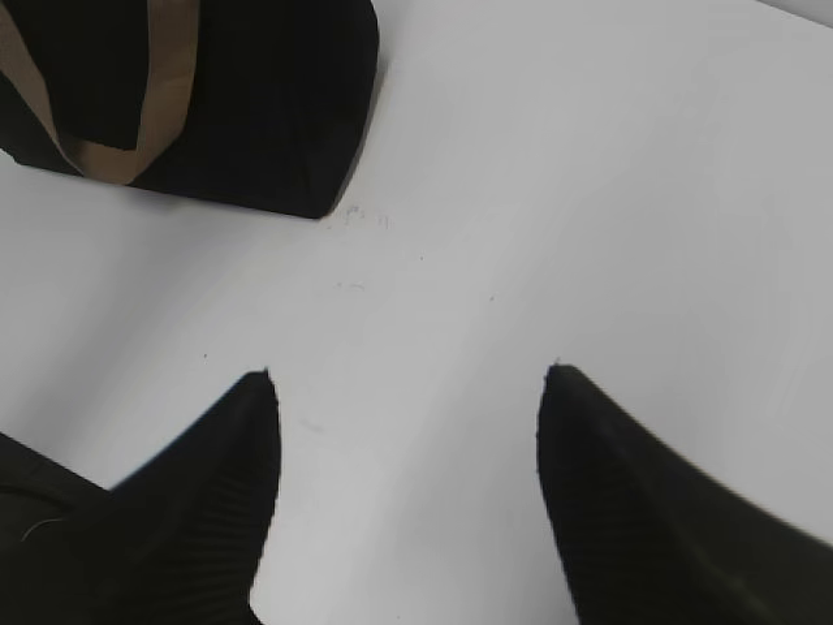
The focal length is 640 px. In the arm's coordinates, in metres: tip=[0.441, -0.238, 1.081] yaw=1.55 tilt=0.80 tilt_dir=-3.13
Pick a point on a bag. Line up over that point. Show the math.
Bag: at (236, 103)
Where the gripper would land: (418, 505)
Gap right in the image ~ -0.107 m
Gap up in the image ~ 0.226 m
Image right, in the arm's axes = (cos(yaw), sin(yaw)) = (cos(1.55), sin(1.55)) = (0.021, 1.000)
Image up, in the arm's axes = (-sin(yaw), cos(yaw)) = (-1.000, 0.021)
Move = gap right * image right + gap up * image up = -0.107 * (0.021, 1.000) + 0.226 * (-1.000, 0.021) = (-0.228, -0.102) m
New position = tip + move = (0.441, -0.238) + (-0.228, -0.102) = (0.213, -0.340) m
Distance to move = sqrt((-0.228)**2 + (-0.102)**2) = 0.250 m
Already lined up (within 0.02 m)? 0.250 >= 0.02, so no
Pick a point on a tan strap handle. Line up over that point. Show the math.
Tan strap handle: at (172, 18)
Where the gripper would land: (418, 505)
Gap right in the image ~ -0.129 m
Gap up in the image ~ 0.244 m
Image right, in the arm's axes = (cos(yaw), sin(yaw)) = (cos(1.55), sin(1.55)) = (0.021, 1.000)
Image up, in the arm's axes = (-sin(yaw), cos(yaw)) = (-1.000, 0.021)
Move = gap right * image right + gap up * image up = -0.129 * (0.021, 1.000) + 0.244 * (-1.000, 0.021) = (-0.247, -0.124) m
New position = tip + move = (0.441, -0.238) + (-0.247, -0.124) = (0.194, -0.362) m
Distance to move = sqrt((-0.247)**2 + (-0.124)**2) = 0.276 m
Already lined up (within 0.02 m)? 0.276 >= 0.02, so no
